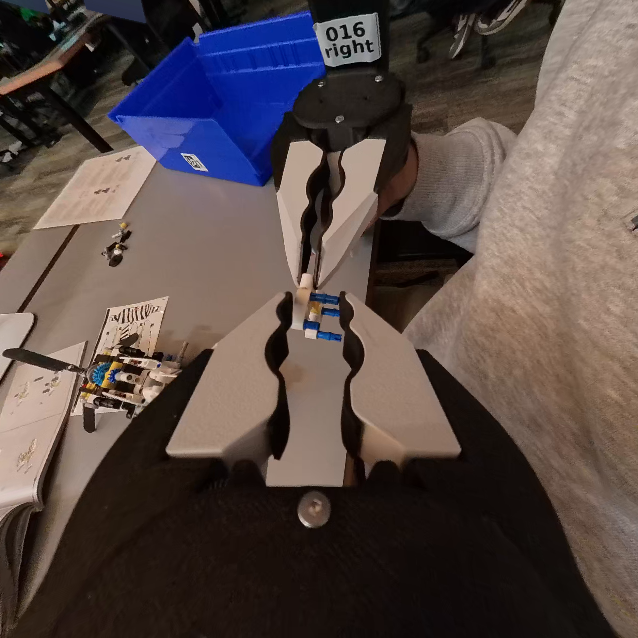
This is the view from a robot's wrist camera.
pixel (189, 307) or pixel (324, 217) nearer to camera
Pixel (324, 217).
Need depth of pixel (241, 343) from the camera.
Around 10 centimeters.
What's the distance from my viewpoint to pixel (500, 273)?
Around 16 centimeters.
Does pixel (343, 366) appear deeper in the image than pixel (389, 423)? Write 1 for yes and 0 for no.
1
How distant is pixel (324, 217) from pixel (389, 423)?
Around 17 centimeters.
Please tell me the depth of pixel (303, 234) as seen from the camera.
Around 16 centimeters.
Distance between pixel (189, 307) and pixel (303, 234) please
Around 24 centimeters.
